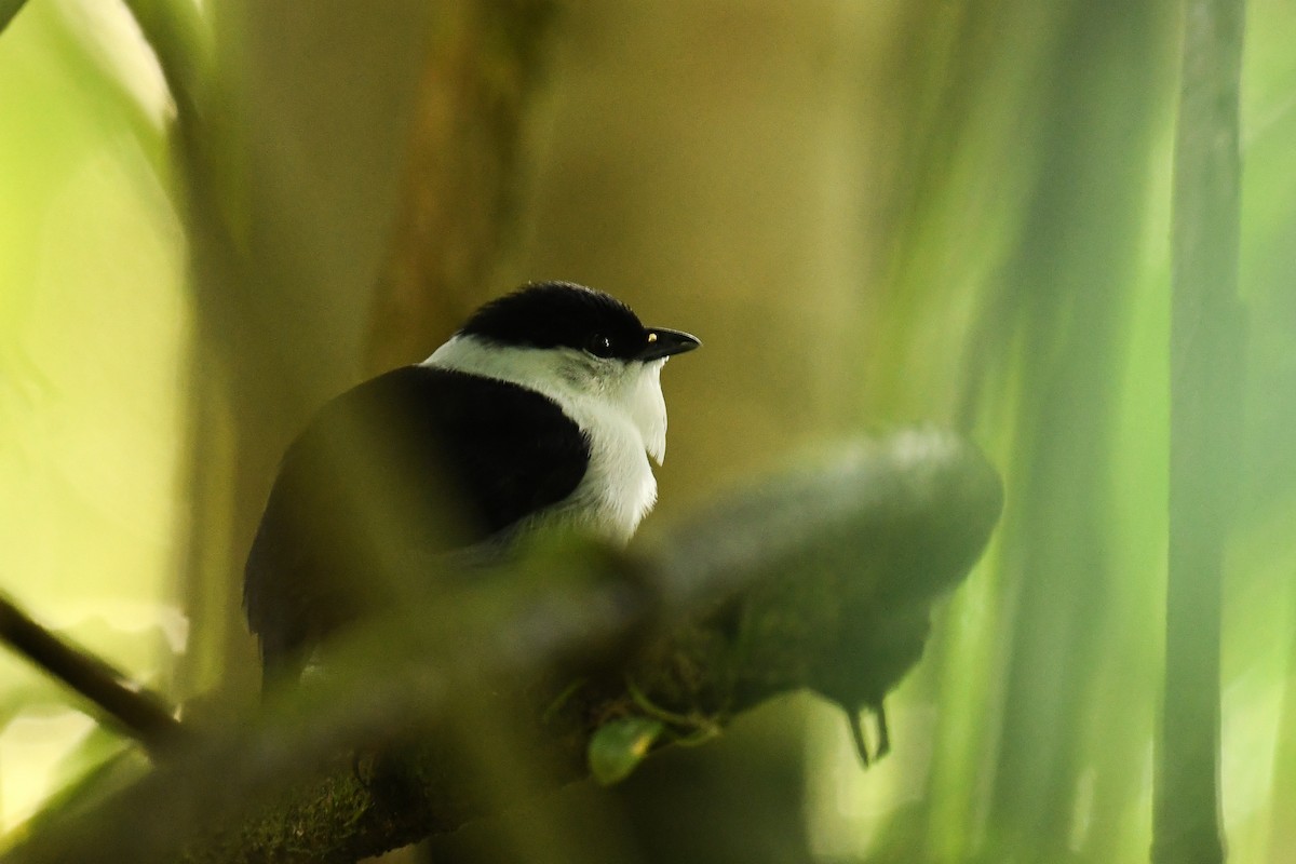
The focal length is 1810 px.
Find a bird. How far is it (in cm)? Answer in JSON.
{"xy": [461, 460], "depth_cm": 25.1}
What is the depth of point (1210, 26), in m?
0.15
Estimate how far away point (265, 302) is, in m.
0.15
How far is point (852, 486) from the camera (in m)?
0.15
